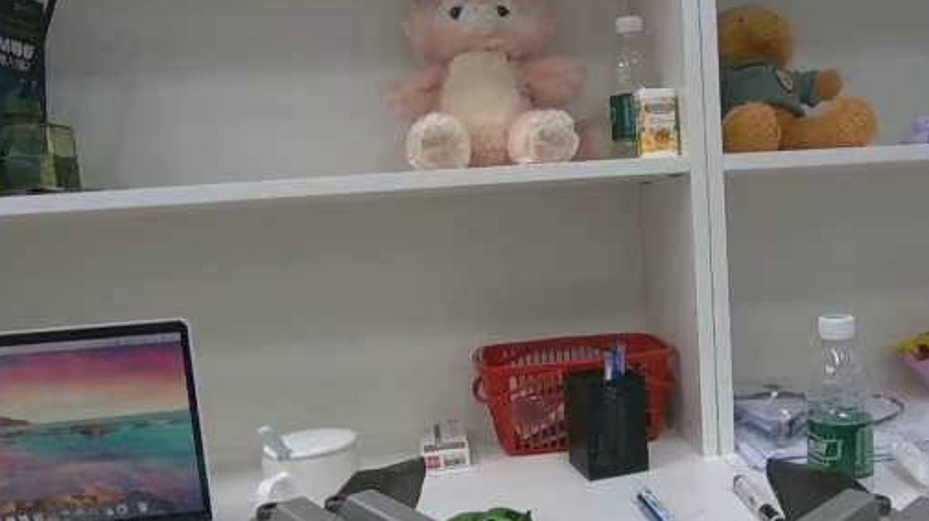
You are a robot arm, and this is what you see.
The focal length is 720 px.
[request] will need to grip the black pen holder at [605, 411], how wide is it
A: 89 millimetres
B: 177 millimetres
[reply] A
[request] How far from the camera would you say the red basket at [520, 374] is?
A: 856 millimetres
B: 1394 millimetres
C: 526 millimetres
D: 323 millimetres
[reply] A
[request] From this vantage point, how far off is the black pen holder at [605, 411]?
A: 784 millimetres
B: 1156 millimetres
C: 361 millimetres
D: 532 millimetres
[reply] A
